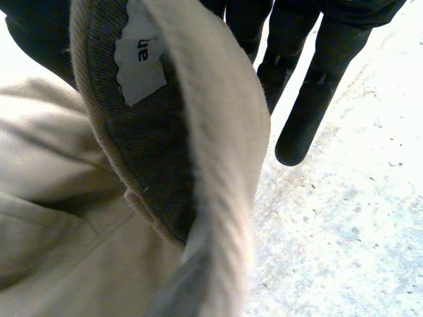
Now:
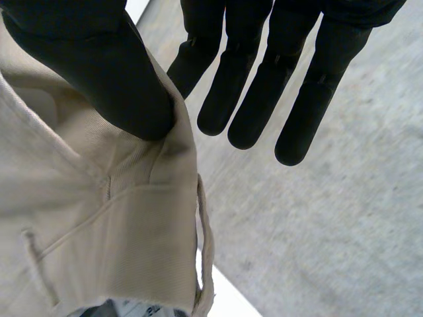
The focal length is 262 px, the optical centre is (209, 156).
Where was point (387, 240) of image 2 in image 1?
out of view
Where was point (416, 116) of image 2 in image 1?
out of view
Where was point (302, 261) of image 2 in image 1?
out of view
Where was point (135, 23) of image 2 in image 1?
hidden
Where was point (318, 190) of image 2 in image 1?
[346, 258]
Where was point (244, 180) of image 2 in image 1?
[263, 240]
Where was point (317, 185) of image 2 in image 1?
[345, 252]
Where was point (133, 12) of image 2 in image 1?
hidden
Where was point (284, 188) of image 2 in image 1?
[307, 253]
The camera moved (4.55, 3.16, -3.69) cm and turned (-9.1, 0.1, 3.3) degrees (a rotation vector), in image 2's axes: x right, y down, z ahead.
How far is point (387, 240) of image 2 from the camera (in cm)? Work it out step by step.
Same point in image 1: out of view, so can't triangulate
Depth ≈ 55.9 cm
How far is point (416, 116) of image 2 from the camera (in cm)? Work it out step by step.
Same point in image 1: out of view, so can't triangulate
Depth ≈ 54.9 cm
